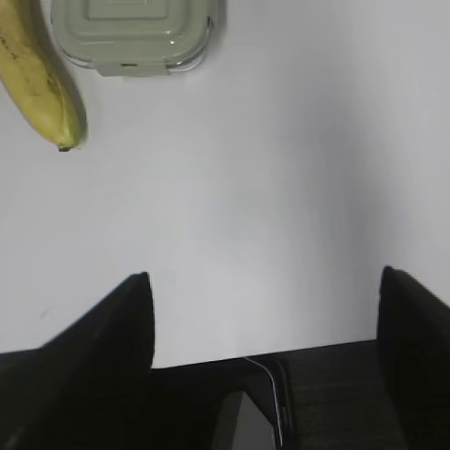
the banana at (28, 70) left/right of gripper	left
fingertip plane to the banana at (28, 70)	23.5 cm
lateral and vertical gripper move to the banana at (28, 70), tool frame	left by 15.8 cm and up by 2.7 cm
